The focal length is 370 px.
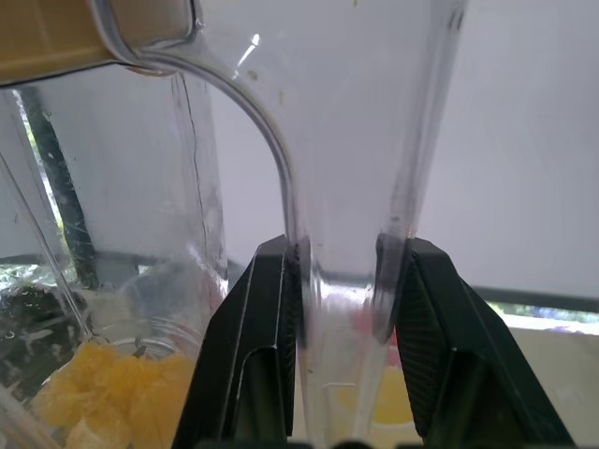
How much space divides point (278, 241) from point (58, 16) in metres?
0.054

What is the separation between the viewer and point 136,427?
10.7 cm

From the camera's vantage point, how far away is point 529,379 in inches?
2.38

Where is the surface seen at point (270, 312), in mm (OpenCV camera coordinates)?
(-5, 15, 65)

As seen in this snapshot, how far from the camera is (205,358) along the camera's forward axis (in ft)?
0.201

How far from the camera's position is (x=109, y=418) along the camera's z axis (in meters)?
0.107

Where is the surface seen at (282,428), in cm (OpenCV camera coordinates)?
(-0.3, 3.9, 7.0)

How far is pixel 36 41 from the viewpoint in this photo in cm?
5.8

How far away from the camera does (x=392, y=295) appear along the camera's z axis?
0.259ft

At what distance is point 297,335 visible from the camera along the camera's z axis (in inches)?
3.27

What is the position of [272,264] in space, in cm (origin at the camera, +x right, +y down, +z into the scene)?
(-0.5, 0.8, 7.6)

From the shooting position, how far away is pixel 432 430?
2.69 inches

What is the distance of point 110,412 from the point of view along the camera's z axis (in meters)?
0.108
